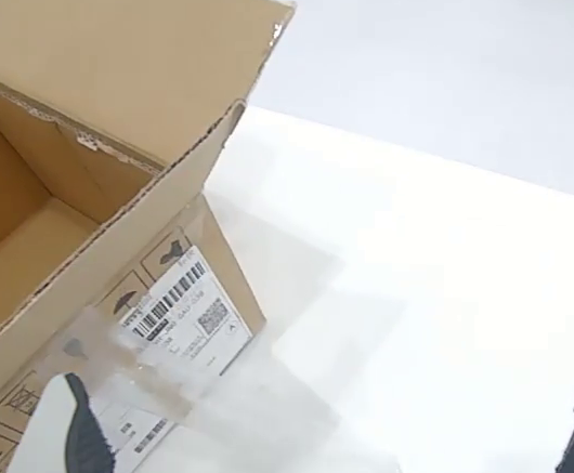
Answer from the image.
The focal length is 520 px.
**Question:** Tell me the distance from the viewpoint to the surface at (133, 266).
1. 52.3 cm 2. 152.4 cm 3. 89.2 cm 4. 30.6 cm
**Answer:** 4

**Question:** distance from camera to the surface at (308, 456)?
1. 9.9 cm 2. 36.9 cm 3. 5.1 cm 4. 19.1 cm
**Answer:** 2

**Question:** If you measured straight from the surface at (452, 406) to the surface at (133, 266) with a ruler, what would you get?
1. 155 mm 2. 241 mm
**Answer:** 2

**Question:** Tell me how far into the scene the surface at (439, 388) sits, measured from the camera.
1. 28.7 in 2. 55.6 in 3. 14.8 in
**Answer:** 3

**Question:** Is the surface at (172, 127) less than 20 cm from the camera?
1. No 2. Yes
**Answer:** 1

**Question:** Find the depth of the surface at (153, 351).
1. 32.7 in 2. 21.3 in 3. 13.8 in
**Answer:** 3

